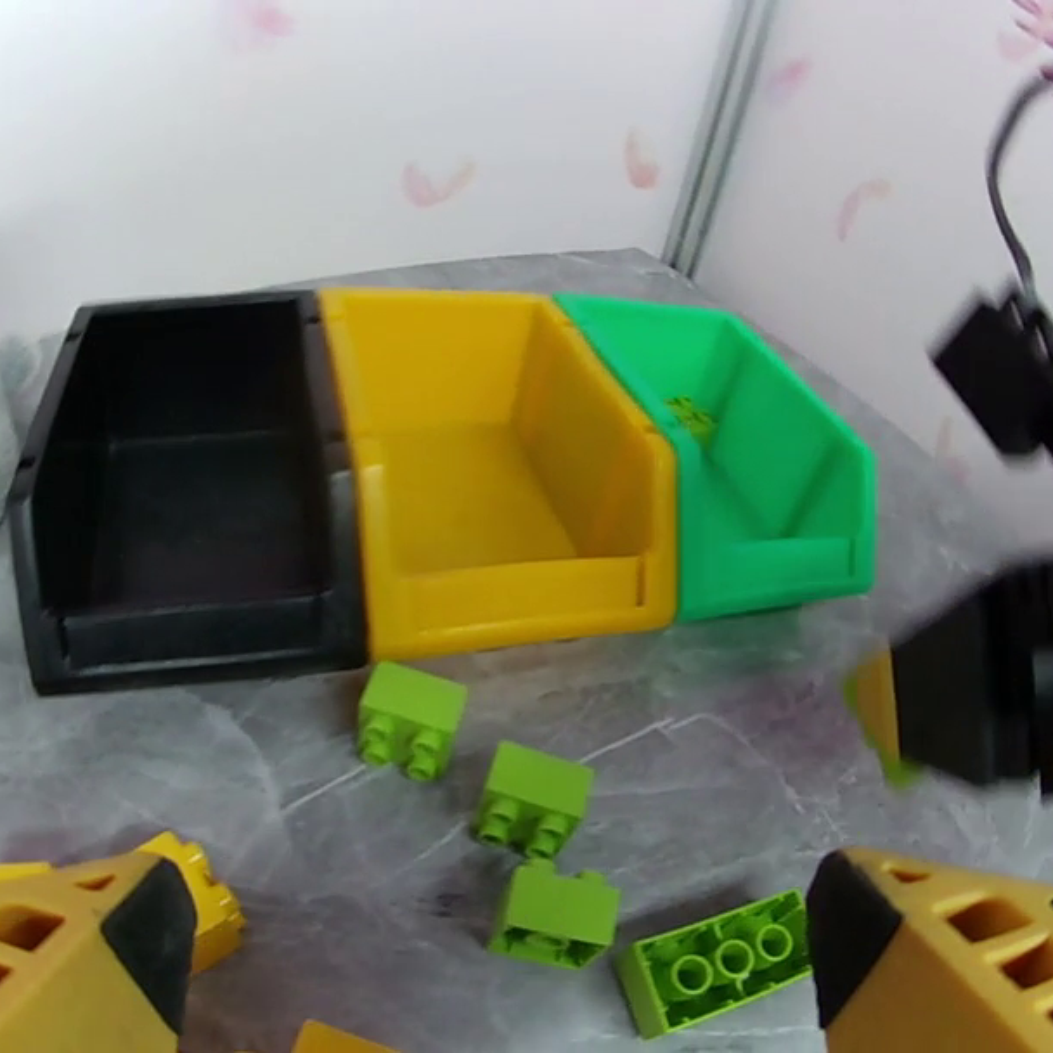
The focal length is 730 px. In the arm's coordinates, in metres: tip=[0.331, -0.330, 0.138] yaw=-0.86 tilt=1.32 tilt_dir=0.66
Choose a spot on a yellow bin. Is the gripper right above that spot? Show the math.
Yellow bin: pixel (513, 477)
Spot straight below the gripper: (427, 1032)
Gap right in the picture ≈ 0.027 m
Gap up in the picture ≈ 0.263 m
Picture right, in the arm's axes = (cos(yaw), sin(yaw)) = (cos(-0.86), sin(-0.86)) = (0.652, -0.758)
Picture up, in the arm's axes = (-sin(yaw), cos(yaw)) = (0.758, 0.652)
Move = gap right × picture right + gap up × picture up = 0.027 × (0.652, -0.758) + 0.263 × (0.758, 0.652) = (0.217, 0.151) m
Target = tip + move = (0.331, -0.330) + (0.217, 0.151) = (0.548, -0.179) m
Length of the move = √(0.217² + 0.151²) = 0.264 m
Lined up (within 0.02 m)? 0.264 ≥ 0.02, so no
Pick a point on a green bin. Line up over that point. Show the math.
Green bin: pixel (776, 477)
Spot straight below the gripper: (427, 1032)
Gap right in the picture ≈ 0.166 m
Gap up in the picture ≈ 0.263 m
Picture right, in the arm's axes = (cos(yaw), sin(yaw)) = (cos(-0.86), sin(-0.86)) = (0.652, -0.758)
Picture up, in the arm's axes = (-sin(yaw), cos(yaw)) = (0.758, 0.652)
Move = gap right × picture right + gap up × picture up = 0.166 × (0.652, -0.758) + 0.263 × (0.758, 0.652) = (0.308, 0.046) m
Target = tip + move = (0.331, -0.330) + (0.308, 0.046) = (0.639, -0.284) m
Length of the move = √(0.308² + 0.046²) = 0.311 m
Lined up to begin with (within 0.02 m)? 0.311 ≥ 0.02, so no
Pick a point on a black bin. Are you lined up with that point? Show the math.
Black bin: pixel (186, 539)
Spot straight below the gripper: (427, 1032)
Gap right in the picture ≈ -0.119 m
Gap up in the picture ≈ 0.188 m
Picture right, in the arm's axes = (cos(yaw), sin(yaw)) = (cos(-0.86), sin(-0.86)) = (0.652, -0.758)
Picture up, in the arm's axes = (-sin(yaw), cos(yaw)) = (0.758, 0.652)
Move = gap right × picture right + gap up × picture up = -0.119 × (0.652, -0.758) + 0.188 × (0.758, 0.652) = (0.065, 0.213) m
Target = tip + move = (0.331, -0.330) + (0.065, 0.213) = (0.396, -0.117) m
Length of the move = √(0.065² + 0.213²) = 0.223 m
Lined up (within 0.02 m)? 0.223 ≥ 0.02, so no
